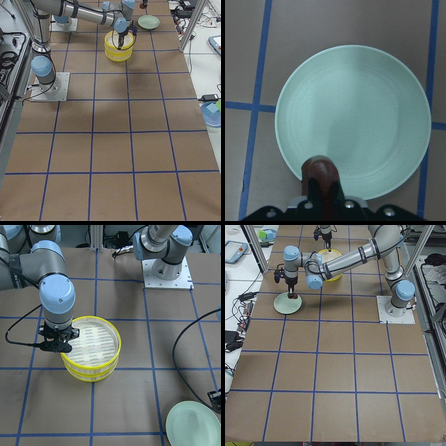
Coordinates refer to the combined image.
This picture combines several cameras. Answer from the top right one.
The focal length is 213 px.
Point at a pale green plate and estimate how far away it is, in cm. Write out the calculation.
Location: (355, 115)
Edges: (279, 94), (428, 144)
Span in the image = √((428 − 279)² + (144 − 94)²) = 157 px
Actual span ≈ 19.8 cm
Depth = focal length × actual span / span in the image = 213 × 19.8 / 157 = 26.9 cm
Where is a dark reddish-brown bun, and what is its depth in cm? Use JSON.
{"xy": [319, 171], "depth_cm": 13.8}
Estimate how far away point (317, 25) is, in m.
0.307
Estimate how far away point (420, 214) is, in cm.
28.7
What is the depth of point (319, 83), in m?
0.297
